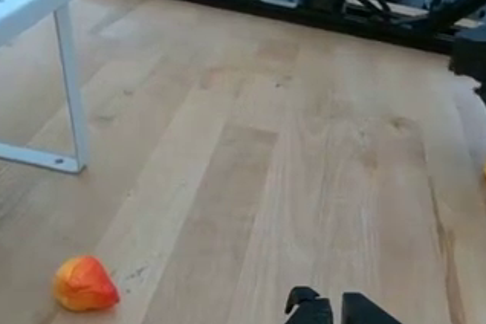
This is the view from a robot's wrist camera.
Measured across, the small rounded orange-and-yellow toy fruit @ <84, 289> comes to 3.0 cm.
